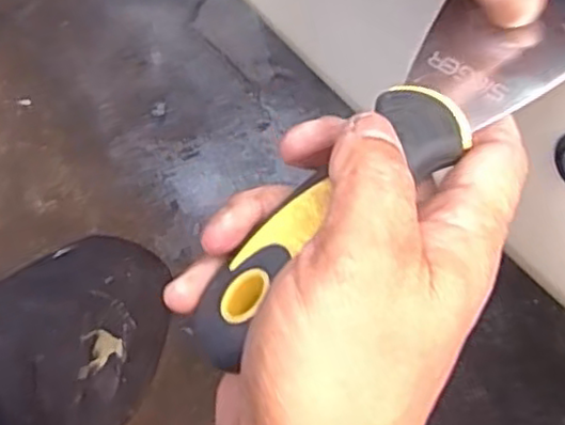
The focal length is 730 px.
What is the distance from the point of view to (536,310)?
2.990 feet

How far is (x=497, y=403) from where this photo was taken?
0.849m

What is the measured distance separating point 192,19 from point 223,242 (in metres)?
1.053

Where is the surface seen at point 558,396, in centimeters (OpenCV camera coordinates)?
(30.6, 20.5, 85.3)

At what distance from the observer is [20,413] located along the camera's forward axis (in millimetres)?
490

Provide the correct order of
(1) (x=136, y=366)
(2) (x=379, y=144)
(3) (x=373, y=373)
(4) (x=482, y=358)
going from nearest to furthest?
(3) (x=373, y=373)
(2) (x=379, y=144)
(1) (x=136, y=366)
(4) (x=482, y=358)

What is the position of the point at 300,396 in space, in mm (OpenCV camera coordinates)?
(4, 46, 185)

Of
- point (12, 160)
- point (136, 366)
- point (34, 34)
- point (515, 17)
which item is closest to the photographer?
point (515, 17)

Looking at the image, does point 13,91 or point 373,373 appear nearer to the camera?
point 373,373

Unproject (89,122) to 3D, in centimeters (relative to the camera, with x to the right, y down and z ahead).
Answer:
(-28.7, -13.4, 106.7)

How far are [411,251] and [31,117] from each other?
0.978 m

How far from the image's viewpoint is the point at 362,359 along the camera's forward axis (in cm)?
18.6

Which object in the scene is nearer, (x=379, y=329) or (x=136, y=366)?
(x=379, y=329)

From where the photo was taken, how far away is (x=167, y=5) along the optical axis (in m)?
1.235

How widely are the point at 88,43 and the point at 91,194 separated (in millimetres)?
322

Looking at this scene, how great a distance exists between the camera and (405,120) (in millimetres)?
241

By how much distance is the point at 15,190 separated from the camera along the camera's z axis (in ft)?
3.230

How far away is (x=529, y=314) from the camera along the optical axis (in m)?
0.910

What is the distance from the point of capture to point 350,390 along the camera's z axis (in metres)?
0.186

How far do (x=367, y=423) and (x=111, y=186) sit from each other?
85.0 centimetres

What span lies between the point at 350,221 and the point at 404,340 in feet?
0.109

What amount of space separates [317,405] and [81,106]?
97.6cm

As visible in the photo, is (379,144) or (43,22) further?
(43,22)
